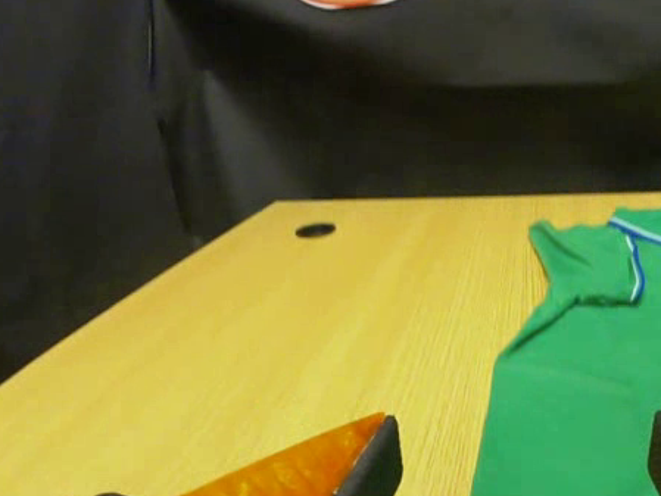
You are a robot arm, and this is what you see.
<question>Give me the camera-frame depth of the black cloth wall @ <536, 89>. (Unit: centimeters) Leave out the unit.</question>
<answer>58.1</answer>
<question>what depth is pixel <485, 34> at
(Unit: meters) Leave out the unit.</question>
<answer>0.571</answer>
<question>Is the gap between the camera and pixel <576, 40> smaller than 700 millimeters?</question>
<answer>yep</answer>
